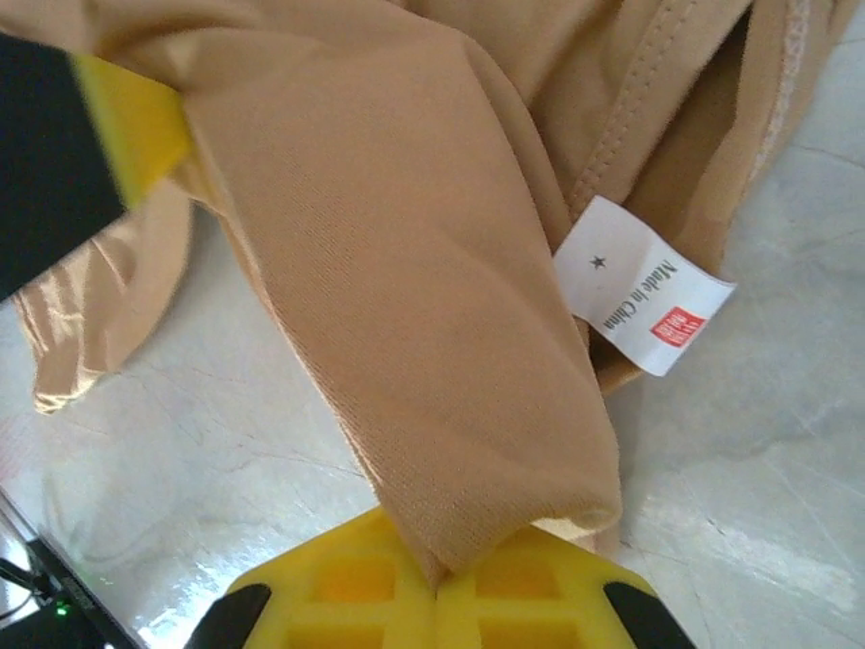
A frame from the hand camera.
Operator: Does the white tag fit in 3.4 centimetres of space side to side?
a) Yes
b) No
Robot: a) Yes
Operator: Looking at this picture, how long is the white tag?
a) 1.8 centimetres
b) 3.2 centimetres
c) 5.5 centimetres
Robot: b) 3.2 centimetres
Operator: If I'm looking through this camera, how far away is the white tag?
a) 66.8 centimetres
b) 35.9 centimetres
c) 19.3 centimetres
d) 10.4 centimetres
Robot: d) 10.4 centimetres
